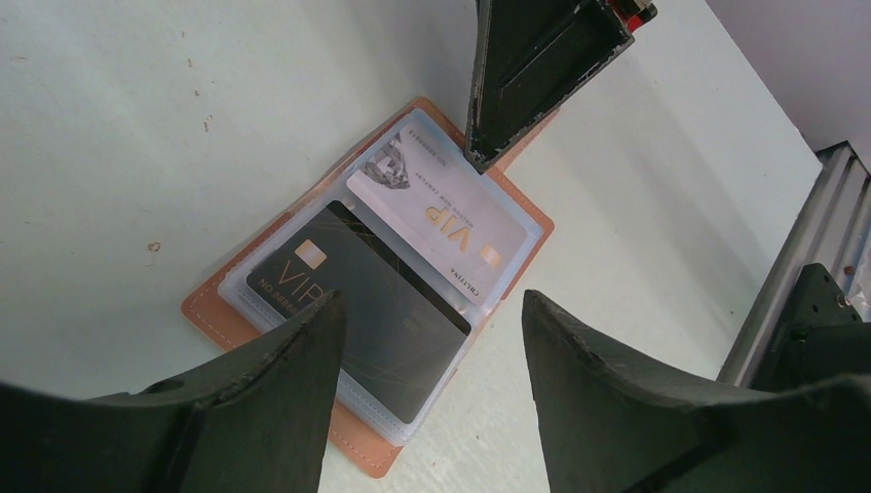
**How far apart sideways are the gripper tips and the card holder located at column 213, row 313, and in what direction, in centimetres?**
8.4 centimetres left.

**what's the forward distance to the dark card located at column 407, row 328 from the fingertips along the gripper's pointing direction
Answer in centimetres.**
Roughly 1.2 centimetres.

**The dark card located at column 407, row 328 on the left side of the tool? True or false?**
True.

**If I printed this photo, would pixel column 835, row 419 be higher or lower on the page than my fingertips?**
Lower.

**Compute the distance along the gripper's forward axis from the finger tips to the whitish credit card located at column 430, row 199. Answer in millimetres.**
Roughly 73 millimetres.

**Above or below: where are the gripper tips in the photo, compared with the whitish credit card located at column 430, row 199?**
Below.

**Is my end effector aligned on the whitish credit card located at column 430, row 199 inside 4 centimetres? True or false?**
True.

